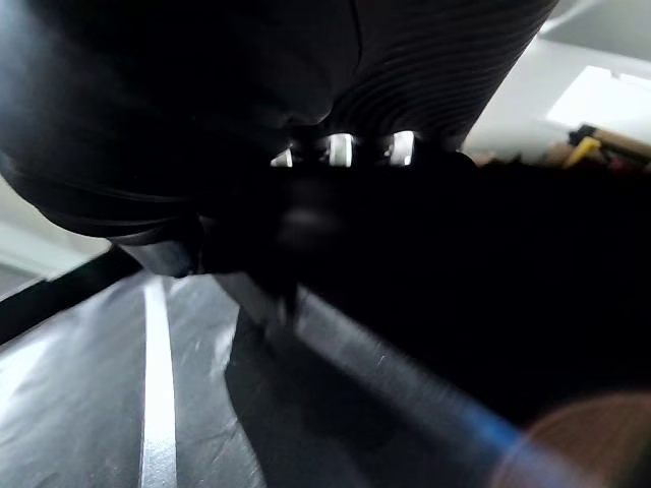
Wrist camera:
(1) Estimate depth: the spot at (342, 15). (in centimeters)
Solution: About 4.4 cm from the camera.
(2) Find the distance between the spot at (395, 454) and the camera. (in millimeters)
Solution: 78 mm.
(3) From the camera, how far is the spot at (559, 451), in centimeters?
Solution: Estimated at 6.2 cm.
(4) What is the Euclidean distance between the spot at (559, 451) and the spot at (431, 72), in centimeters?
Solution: That's roughly 8.1 cm.
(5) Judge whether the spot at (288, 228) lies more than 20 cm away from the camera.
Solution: No
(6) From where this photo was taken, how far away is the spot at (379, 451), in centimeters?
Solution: Maybe 8.0 cm.
